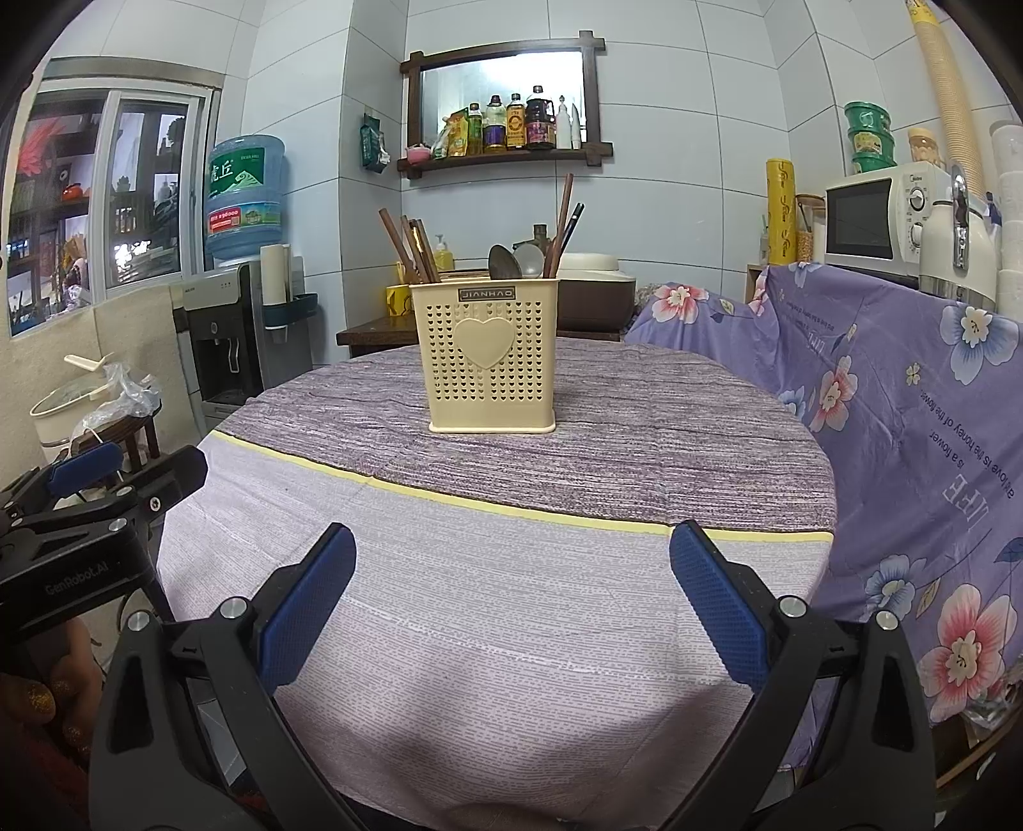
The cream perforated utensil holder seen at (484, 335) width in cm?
around 12.9 centimetres
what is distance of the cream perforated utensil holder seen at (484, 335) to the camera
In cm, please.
around 36.3 centimetres
